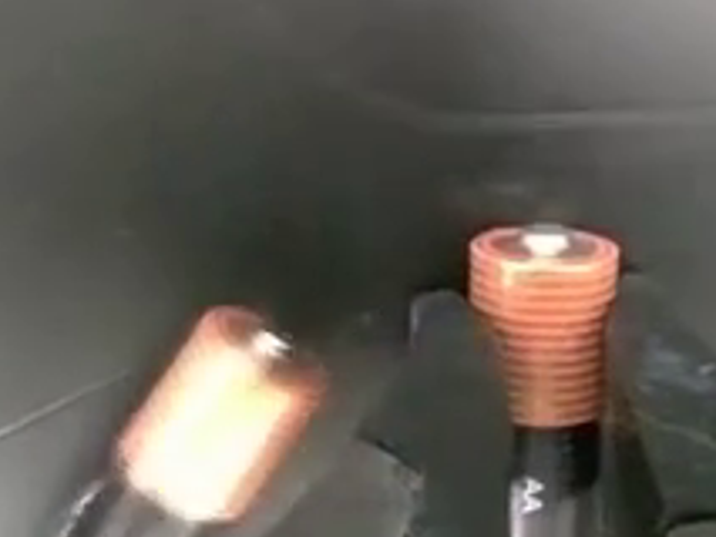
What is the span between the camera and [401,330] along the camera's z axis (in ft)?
0.375

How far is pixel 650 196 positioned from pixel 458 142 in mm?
21

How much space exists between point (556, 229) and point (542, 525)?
1.12 inches

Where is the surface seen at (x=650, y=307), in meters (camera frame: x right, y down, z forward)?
(0.027, 0.003, 0.099)

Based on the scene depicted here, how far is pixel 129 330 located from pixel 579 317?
4.6 centimetres

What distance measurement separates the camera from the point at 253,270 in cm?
11.3

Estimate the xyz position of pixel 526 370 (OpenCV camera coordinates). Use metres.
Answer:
(0.014, 0.009, 0.095)

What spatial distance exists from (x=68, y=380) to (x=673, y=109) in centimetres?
6.8

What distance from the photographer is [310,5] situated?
0.105 m

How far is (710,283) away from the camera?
11.4 cm

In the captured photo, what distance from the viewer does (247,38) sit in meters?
0.106

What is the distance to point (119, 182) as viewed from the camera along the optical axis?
110mm

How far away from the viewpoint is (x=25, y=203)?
0.110 meters

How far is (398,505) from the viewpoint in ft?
0.218

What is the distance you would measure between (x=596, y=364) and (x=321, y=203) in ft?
0.106

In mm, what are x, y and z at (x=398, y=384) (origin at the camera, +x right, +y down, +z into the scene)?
(3, 9, 84)

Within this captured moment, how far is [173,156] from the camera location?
109 mm

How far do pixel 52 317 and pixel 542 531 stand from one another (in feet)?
0.176
